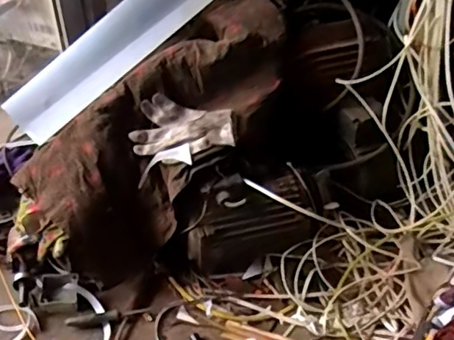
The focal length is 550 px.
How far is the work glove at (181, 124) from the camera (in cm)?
104.2
